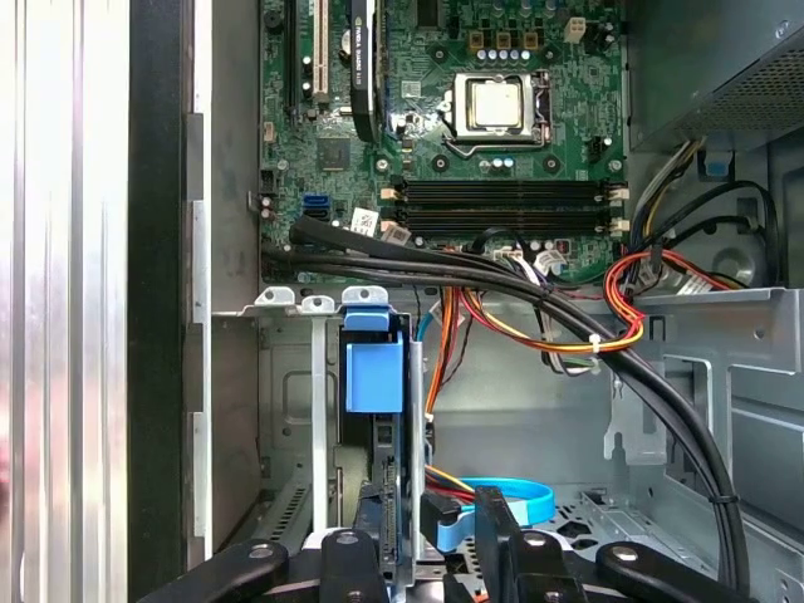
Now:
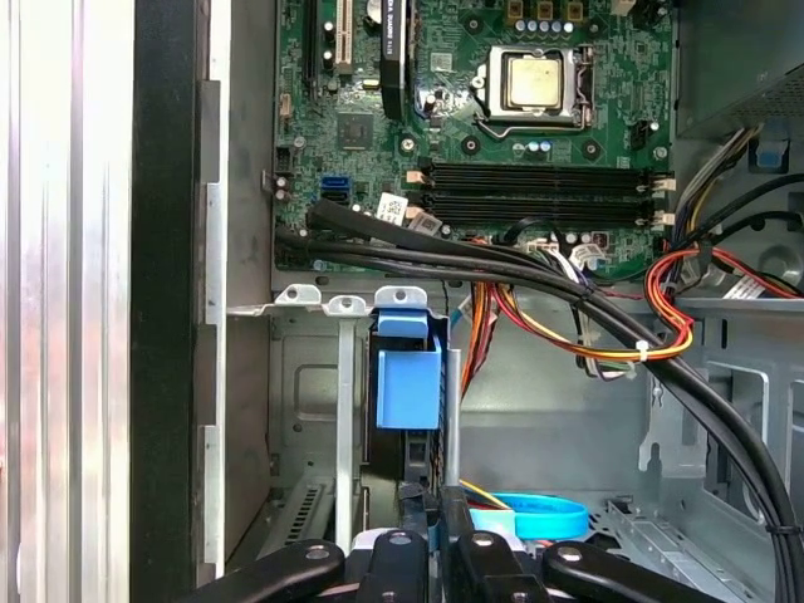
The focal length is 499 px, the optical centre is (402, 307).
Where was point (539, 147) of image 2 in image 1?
[503, 163]
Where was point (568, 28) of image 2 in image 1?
[525, 55]
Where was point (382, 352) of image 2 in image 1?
[349, 345]
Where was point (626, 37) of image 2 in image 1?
[579, 62]
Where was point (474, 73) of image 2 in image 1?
[441, 98]
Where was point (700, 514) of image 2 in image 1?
[666, 500]
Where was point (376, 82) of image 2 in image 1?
[350, 109]
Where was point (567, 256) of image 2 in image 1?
[531, 262]
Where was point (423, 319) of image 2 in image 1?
[385, 315]
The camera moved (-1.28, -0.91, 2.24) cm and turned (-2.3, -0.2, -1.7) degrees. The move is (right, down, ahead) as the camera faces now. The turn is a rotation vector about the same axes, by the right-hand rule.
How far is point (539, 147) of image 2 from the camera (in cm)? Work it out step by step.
In image 1: (503, 163)
Lens distortion: small
Without the rotation = (503, 163) rotated by (2.3, 0.2, 1.7) degrees = (511, 144)
Disparity in x = 511 - 539 = -28 px
Pixels from centre = 511 - 402 = 109 px
Depth = (focal length * move right - pixels from centre * move ahead) / disparity = (499 * (-1.28) - 109 * 2.24) / (-28) = (-638.72 - 244.16) / (-28) = -882.88 / (-28) = 31.5 cm
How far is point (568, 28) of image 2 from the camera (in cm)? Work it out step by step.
In image 1: (525, 55)
Lens distortion: small
Without the rotation = (525, 55) rotated by (2.3, 0.2, 1.7) degrees = (537, 33)
Disparity in x = 537 - 568 = -31 px
Pixels from centre = 537 - 402 = 135 px
Depth = (focal length * move right - pixels from centre * move ahead) / disparity = (499 * (-1.28) - 135 * 2.24) / (-31) = (-638.72 - 302.4) / (-31) = -941.12 / (-31) = 30.4 cm
